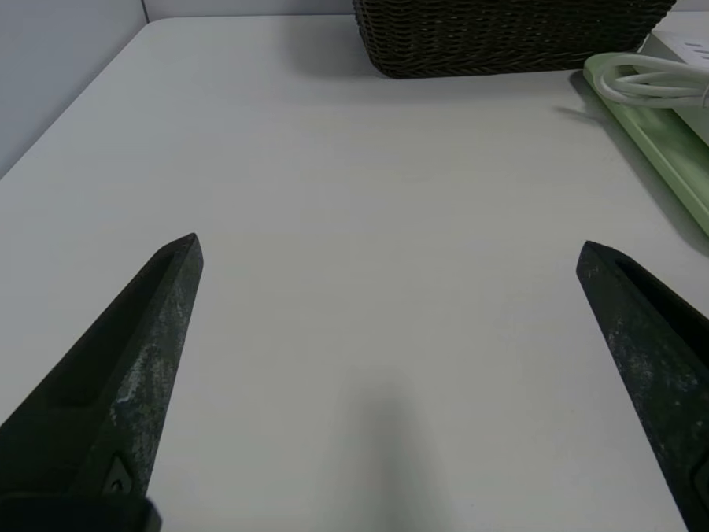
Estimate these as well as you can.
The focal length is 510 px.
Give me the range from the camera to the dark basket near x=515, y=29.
403 millimeters.
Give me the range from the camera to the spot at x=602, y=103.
397 millimeters.
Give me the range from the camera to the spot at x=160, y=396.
93 millimeters.
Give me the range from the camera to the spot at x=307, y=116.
387 millimeters.
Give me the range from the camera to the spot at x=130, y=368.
78 millimeters.
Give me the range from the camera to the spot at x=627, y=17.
405 millimeters.
